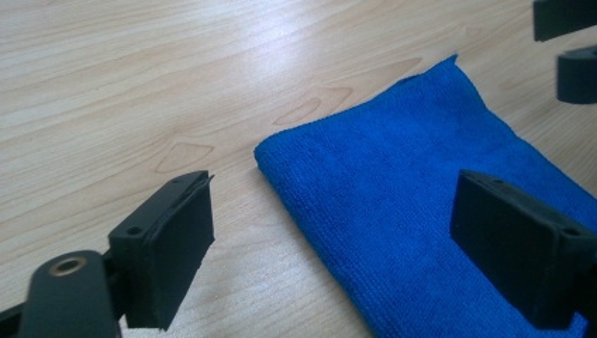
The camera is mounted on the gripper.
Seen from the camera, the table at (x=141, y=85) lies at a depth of 18.1 centimeters.
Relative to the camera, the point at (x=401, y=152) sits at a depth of 17.2 centimeters.
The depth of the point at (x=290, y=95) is 19.3 centimeters.
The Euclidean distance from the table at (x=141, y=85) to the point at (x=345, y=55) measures 13.8 centimeters.
